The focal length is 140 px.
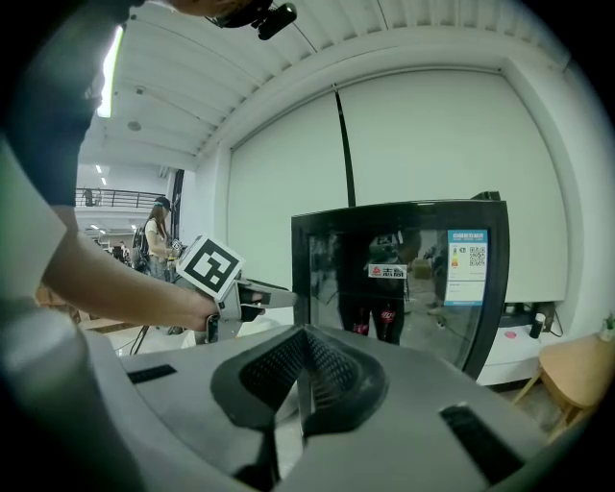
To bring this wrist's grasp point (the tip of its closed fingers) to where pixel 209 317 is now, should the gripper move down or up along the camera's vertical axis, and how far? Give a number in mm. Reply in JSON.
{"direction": "down", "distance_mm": 47}

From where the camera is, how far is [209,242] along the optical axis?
0.567 ft

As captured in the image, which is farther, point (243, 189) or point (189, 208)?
point (189, 208)

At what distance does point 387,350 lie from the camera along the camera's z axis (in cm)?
7.0

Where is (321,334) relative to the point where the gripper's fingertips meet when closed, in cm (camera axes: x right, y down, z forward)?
(1.7, 0.9, -1.2)

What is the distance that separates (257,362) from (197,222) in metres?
2.898

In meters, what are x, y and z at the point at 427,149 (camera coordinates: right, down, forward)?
(0.813, -0.675, 0.708)

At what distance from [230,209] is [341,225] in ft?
6.853

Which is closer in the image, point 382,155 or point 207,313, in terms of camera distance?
point 207,313

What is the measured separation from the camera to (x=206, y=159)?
2.004 meters

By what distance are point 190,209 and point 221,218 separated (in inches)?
50.11

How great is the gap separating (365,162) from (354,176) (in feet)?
0.445

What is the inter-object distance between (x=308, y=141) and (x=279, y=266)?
1233 millimetres

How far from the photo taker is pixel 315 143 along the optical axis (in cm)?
114.0

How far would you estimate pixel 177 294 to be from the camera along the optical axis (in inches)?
6.15

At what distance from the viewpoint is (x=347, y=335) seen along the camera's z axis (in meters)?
0.094

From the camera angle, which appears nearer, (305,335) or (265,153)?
(305,335)

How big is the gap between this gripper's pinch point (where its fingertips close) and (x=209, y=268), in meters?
0.136

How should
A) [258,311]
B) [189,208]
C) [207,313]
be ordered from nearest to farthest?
[207,313] → [258,311] → [189,208]

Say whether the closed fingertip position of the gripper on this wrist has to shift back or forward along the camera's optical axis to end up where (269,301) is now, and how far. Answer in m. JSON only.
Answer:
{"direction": "forward", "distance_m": 0.119}

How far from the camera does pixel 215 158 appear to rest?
5.864 feet

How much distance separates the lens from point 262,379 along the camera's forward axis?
0.064 meters

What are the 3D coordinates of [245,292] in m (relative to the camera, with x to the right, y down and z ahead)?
(-0.094, 0.067, 0.205)

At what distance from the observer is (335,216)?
8.97 inches

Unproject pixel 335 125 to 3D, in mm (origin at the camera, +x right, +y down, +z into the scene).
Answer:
(245, -1071, 1033)

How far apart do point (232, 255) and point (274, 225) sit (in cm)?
128.8

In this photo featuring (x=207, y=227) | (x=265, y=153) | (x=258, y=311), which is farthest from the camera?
(x=207, y=227)
